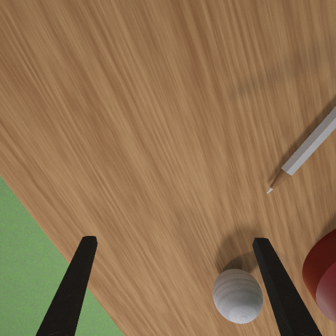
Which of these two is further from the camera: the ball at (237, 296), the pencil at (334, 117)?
My answer is the ball.
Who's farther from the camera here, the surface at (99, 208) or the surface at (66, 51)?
That would be the surface at (99, 208).
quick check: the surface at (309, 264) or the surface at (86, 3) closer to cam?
The surface at (86, 3) is closer.
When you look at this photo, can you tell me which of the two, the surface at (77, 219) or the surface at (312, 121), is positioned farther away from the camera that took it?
The surface at (77, 219), it's more distant.
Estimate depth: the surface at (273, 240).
216 mm or so.
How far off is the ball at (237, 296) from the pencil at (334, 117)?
Estimated: 152 mm.
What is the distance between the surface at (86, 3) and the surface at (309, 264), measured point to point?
About 265 mm apart.
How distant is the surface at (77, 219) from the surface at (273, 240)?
The distance is about 174 mm.
